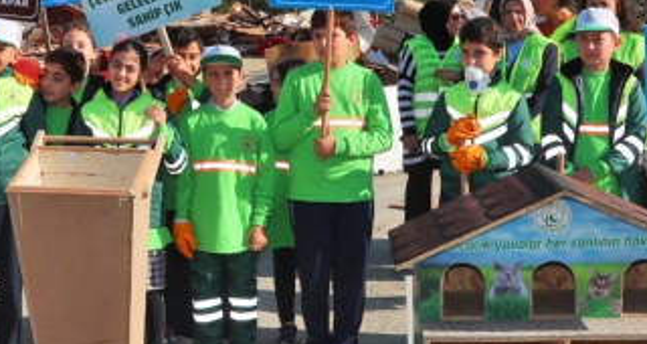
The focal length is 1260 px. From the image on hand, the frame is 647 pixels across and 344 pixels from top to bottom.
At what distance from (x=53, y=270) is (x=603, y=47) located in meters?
3.03

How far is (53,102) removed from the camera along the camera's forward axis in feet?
21.4

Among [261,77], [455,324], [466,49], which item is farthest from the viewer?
[261,77]

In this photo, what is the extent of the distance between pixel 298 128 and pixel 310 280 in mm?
755

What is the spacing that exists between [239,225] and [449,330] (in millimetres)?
1398

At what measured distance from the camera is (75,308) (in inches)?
213

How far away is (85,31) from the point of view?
7024 mm

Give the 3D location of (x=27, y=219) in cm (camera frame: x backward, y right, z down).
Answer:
(-522, -125, 20)

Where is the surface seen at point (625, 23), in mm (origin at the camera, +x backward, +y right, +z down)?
(-7695, 1801, -889)

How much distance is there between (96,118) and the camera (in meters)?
6.23

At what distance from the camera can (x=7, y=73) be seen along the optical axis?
20.6 ft

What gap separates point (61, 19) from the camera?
81.4ft

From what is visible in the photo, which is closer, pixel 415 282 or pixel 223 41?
pixel 415 282

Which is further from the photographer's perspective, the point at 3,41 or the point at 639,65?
the point at 639,65

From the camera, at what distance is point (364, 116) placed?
6.25 m

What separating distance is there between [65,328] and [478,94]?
7.97 feet

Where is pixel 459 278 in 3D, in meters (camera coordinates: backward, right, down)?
(-5.82, 0.62, 0.49)

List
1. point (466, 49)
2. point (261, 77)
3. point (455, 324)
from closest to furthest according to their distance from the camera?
point (455, 324) → point (466, 49) → point (261, 77)

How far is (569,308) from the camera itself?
548cm

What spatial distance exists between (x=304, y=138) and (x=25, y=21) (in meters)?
2.28

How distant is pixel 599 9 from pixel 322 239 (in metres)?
1.88

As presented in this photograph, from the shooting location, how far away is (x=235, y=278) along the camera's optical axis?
6285 mm
